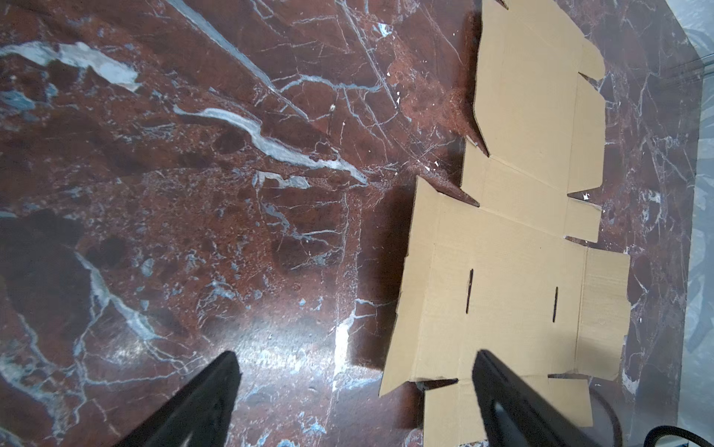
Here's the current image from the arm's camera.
Q1. gripper pushed 7.1 centimetres where it points... still short of the cardboard box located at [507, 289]? Reply YES or NO.
A1. YES.

